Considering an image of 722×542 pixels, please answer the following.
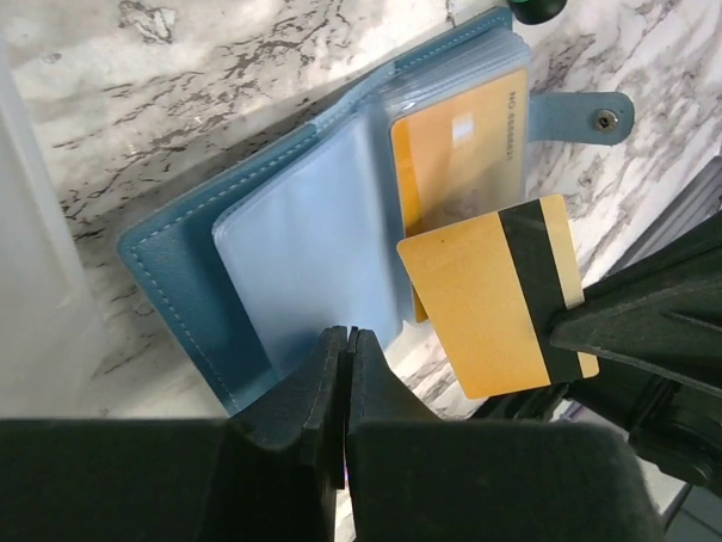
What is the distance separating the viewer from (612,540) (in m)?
0.03

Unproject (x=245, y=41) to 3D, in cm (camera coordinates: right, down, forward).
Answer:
(-2.9, -5.7, 11.7)

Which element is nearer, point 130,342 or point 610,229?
point 130,342

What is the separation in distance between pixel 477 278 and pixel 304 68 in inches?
3.35

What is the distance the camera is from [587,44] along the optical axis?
224 millimetres

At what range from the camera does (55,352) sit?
0.12 metres

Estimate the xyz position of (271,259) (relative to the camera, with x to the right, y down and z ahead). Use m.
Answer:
(-0.023, -0.003, 0.123)

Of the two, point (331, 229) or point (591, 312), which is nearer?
point (331, 229)

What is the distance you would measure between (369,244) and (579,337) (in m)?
0.08

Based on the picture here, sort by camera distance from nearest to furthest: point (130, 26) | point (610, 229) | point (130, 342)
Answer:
point (130, 26) → point (130, 342) → point (610, 229)

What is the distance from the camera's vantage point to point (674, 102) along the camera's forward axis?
335 millimetres

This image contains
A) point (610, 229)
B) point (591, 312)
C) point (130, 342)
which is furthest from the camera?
point (610, 229)

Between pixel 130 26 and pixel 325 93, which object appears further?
pixel 325 93

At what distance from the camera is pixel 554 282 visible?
0.16m

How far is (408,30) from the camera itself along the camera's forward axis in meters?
0.15

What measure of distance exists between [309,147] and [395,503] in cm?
10.8

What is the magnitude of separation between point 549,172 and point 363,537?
0.25 m

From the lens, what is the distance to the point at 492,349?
6.88 inches

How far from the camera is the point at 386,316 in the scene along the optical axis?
0.18m

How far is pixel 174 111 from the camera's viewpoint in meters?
0.11

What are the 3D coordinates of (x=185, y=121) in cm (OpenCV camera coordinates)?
(-4.3, -3.7, 11.5)

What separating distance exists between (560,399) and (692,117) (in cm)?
26.0

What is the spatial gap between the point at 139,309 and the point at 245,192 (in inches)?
1.77
